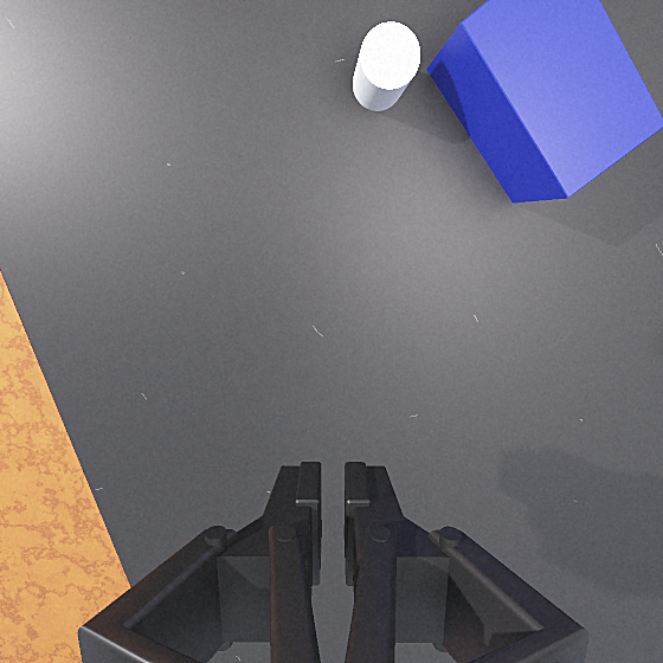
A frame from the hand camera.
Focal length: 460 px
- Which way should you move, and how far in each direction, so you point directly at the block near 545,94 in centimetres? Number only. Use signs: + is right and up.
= 7.4, 12.2
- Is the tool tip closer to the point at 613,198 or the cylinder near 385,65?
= cylinder near 385,65
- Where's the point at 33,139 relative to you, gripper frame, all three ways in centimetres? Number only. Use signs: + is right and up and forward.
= -13.4, 11.4, 10.0
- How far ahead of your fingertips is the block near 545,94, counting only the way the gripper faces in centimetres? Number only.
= 5.8
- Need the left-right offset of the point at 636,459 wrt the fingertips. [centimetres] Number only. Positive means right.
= 16.7
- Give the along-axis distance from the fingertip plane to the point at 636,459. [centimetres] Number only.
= 11.0
